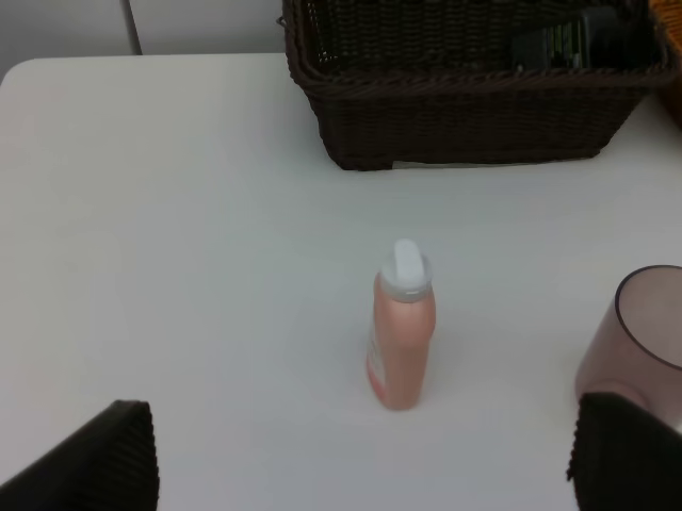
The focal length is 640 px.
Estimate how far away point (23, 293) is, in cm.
45.0
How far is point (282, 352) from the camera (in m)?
0.427
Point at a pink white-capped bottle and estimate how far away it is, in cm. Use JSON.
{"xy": [401, 342], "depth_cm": 34.6}
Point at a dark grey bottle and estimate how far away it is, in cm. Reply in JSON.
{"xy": [575, 37], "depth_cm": 49.3}
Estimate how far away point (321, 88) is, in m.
0.448
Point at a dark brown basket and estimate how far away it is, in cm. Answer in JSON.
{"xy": [457, 116], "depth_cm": 48.4}
